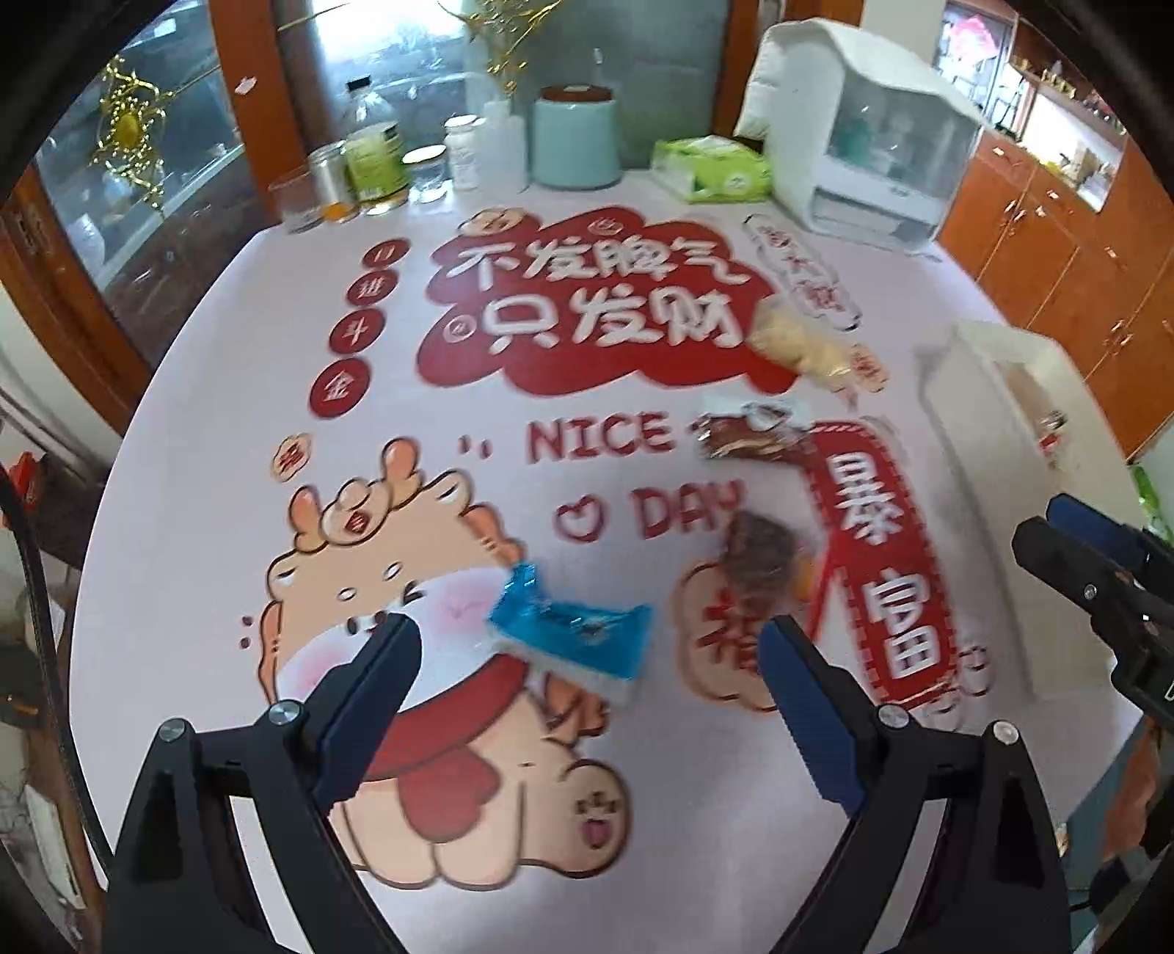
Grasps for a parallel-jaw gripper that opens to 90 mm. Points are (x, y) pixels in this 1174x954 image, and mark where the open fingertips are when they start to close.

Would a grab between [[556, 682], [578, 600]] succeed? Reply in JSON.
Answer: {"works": true}

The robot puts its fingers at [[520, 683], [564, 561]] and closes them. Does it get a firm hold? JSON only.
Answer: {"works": true}

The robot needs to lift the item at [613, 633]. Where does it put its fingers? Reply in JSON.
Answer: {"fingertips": [[549, 687], [583, 589]]}

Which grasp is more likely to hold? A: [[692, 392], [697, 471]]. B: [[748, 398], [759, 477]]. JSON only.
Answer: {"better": "B", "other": "slips"}

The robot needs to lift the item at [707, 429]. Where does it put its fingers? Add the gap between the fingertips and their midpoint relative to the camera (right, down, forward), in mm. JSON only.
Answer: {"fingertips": [[745, 488], [748, 389]], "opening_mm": 80, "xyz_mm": [103, -40, 271]}

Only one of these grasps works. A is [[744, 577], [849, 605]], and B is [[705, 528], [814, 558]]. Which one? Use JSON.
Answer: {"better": "B", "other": "finger_hits_object"}

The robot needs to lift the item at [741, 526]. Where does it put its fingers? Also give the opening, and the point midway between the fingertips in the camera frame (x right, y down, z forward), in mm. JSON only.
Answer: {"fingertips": [[683, 562], [828, 558]], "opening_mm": 88, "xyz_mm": [96, 34, 230]}

